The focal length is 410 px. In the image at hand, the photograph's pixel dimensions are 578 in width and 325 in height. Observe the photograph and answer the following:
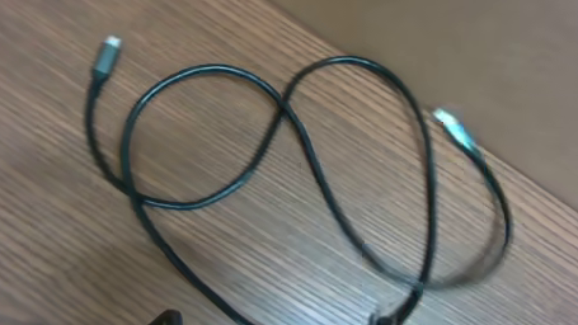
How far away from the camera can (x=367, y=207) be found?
278mm

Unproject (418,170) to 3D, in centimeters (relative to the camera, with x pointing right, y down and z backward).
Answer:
(9.2, 0.6, -29.5)

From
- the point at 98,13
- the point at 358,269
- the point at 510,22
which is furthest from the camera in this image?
the point at 98,13

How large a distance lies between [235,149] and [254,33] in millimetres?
92

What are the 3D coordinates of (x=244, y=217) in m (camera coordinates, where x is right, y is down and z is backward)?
(-0.028, 0.035, -0.259)

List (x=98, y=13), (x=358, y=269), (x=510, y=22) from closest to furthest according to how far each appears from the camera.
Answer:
(x=510, y=22) < (x=358, y=269) < (x=98, y=13)

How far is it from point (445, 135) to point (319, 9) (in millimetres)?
129

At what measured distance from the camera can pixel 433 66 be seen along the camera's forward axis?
0.914ft

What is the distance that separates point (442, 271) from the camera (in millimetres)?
274

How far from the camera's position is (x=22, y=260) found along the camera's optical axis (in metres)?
0.226

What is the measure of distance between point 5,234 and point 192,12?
19.0cm

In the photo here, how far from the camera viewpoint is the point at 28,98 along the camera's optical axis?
0.258m

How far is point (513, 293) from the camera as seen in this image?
0.913 ft

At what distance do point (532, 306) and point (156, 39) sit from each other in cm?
31.8

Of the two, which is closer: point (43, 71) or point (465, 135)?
point (43, 71)

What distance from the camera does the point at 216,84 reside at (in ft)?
0.942

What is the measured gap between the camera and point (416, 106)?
12.05 inches

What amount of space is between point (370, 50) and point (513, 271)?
185mm

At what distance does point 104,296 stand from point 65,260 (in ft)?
0.101

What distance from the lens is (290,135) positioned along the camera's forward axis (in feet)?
0.935

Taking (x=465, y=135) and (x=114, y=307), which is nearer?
(x=114, y=307)

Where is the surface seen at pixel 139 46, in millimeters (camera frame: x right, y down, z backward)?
(-103, -79, -285)
